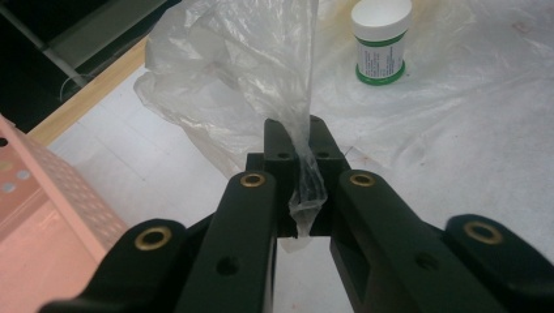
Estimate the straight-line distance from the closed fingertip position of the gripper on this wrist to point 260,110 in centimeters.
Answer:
3.6

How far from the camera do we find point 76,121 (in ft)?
1.051

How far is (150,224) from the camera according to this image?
65mm

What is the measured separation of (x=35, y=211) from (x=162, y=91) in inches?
7.81

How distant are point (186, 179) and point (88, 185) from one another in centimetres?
9.3

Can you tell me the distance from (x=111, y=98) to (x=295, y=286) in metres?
0.298

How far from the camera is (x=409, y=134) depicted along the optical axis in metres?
0.199

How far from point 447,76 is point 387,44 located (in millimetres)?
59

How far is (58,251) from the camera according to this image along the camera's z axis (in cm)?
22.6

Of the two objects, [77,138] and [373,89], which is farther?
[77,138]

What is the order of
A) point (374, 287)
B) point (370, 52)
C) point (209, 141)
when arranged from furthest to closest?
1. point (370, 52)
2. point (209, 141)
3. point (374, 287)

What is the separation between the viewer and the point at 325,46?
270 millimetres

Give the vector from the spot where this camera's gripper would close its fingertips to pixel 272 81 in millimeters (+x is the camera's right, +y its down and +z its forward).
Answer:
(-7, -32, 29)

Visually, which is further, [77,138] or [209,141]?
[77,138]

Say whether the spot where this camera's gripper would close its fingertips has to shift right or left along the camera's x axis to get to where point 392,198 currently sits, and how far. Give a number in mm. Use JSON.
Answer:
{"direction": "right", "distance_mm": 25}

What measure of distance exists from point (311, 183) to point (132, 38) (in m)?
1.782

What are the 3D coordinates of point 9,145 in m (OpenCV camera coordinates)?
(-0.226, -0.010, 0.238)

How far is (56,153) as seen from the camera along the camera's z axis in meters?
0.298

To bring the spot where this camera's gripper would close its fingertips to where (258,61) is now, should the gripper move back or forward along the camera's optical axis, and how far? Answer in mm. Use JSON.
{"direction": "forward", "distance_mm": 35}

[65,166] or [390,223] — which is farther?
[65,166]

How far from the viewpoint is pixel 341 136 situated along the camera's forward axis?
21.3cm

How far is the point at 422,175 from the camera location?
181 mm

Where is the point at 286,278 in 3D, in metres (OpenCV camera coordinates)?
(0.006, 0.073, 0.169)

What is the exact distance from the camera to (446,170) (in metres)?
0.178

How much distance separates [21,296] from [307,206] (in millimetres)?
251

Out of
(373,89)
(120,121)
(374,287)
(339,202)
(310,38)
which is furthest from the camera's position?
(120,121)

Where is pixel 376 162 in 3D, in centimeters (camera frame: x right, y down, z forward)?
(6.8, 0.4, 19.4)
